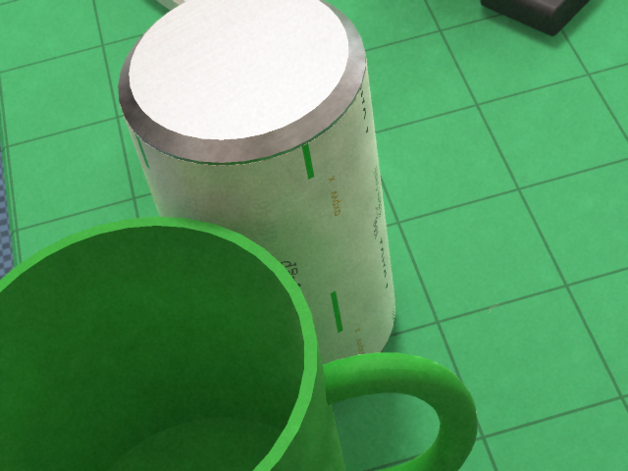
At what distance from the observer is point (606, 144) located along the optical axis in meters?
0.430

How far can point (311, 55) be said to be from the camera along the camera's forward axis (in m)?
0.301

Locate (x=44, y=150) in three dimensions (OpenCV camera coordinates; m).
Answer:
(-0.108, -0.034, 0.464)

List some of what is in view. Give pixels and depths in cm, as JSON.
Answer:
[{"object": "can", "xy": [271, 148], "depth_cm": 28.6}]

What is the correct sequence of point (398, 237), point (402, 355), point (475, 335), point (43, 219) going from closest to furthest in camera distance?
point (402, 355)
point (475, 335)
point (398, 237)
point (43, 219)

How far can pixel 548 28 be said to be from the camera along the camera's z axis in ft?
1.522

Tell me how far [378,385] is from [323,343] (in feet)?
0.251

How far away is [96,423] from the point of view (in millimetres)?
350

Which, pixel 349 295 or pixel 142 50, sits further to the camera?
pixel 349 295

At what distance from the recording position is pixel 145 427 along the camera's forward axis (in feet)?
1.206

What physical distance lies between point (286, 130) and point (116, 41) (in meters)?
0.235

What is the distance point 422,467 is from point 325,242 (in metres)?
0.067

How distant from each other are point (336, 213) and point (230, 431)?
94 millimetres

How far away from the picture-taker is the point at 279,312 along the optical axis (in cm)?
30.0

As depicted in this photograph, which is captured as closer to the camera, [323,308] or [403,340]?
[323,308]

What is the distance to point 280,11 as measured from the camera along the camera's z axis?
0.313m

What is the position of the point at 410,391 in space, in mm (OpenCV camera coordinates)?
(23, 38, 281)

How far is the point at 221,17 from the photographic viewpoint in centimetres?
31.4
